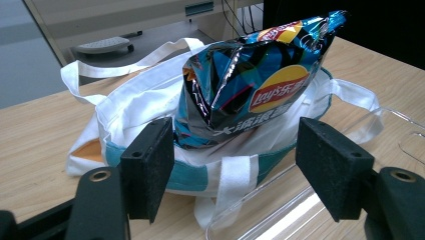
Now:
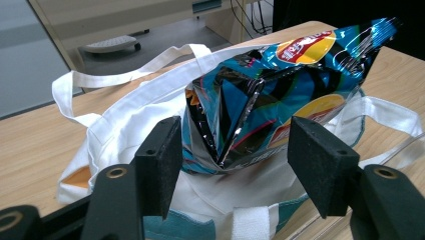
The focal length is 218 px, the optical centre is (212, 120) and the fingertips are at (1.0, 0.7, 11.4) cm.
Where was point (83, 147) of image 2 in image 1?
[90, 124]
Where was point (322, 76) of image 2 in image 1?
[288, 50]
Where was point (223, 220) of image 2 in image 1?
[213, 166]
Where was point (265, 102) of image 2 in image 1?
[244, 68]
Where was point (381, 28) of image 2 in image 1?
[335, 18]
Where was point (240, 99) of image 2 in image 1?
[226, 61]
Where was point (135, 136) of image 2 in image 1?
[136, 117]
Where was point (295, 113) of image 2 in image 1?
[268, 78]
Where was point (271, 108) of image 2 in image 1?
[249, 73]
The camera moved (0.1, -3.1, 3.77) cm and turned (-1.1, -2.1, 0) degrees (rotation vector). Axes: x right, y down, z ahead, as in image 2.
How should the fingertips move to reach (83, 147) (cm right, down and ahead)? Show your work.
In image 1: (90, 124)
Lens distortion: small
Without the rotation = (90, 124) rotated by (1.1, 2.1, 0) degrees = (100, 120)
Shift in y = 120 - 147 = -27 px
Pixels from centre = 120 - 120 = 0 px
Depth = (focal length * move down - pixels from centre * move ahead) / shift = (218 * (-3.1) - 0 * 3.77) / (-27) = (-675.8 - 0) / (-27) = -675.8 / (-27) = 25.0 cm
Right of the camera = (x - centre x) * depth / focal length = (83 - 212) * 25.0 / 218 = -14.8 cm
Down from the camera = (y - centre y) * depth / focal length = (147 - 120) * 25.0 / 218 = 3.1 cm
From the fingertips = (right, down, depth) - fingertips = (-14.8, 3.1, 25.0) - (1.0, 0.7, 11.4) = (-15.8, 2.4, 13.6) cm
Is that point where the fingertips would close? no
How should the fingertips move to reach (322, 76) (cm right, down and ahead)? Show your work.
In image 1: (288, 50)
Lens distortion: small
Without the rotation = (288, 50) rotated by (1.1, 2.1, 0) degrees = (298, 44)
Shift in y = 44 - 76 = -32 px
Pixels from centre = 44 - 120 = -76 px
Depth = (focal length * move down - pixels from centre * move ahead) / shift = (218 * (-3.1) - (-76) * 3.77) / (-32) = (-675.8 - (-286.52)) / (-32) = -389.28 / (-32) = 12.2 cm
Right of the camera = (x - centre x) * depth / focal length = (322 - 212) * 12.2 / 218 = 6.2 cm
Down from the camera = (y - centre y) * depth / focal length = (76 - 120) * 12.2 / 218 = -2.5 cm
From the fingertips = (right, down, depth) - fingertips = (6.2, -2.5, 12.2) - (1.0, 0.7, 11.4) = (5.2, -3.2, 0.8) cm
Is that point where the fingertips would close? no
